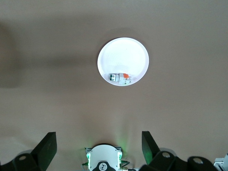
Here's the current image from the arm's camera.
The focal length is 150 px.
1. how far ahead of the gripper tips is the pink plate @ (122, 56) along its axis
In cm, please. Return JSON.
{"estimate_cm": 37.7}
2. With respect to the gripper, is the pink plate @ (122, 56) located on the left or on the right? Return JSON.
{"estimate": "right"}
